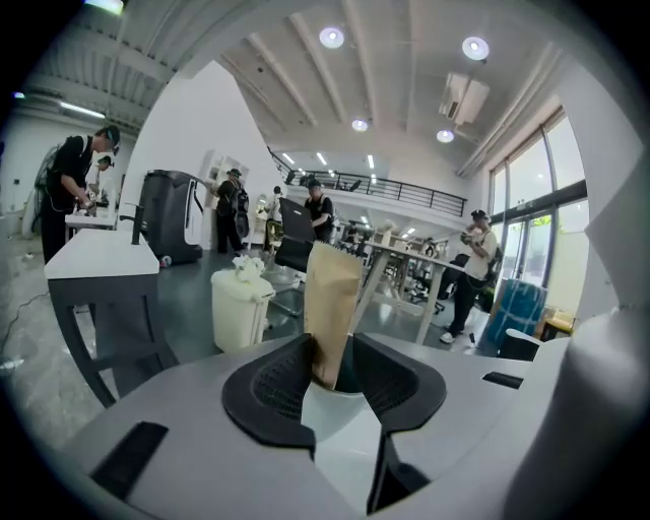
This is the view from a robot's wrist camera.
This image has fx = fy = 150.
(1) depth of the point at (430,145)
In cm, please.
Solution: Approx. 433.2 cm.
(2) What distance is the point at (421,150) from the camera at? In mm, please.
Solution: Approx. 4492 mm.
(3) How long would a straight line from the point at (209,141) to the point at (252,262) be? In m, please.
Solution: Approx. 2.972 m.
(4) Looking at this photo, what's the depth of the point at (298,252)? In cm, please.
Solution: Approx. 133.3 cm.
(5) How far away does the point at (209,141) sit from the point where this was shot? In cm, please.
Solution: Approx. 188.6 cm.
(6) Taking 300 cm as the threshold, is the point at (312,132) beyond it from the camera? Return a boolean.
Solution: True
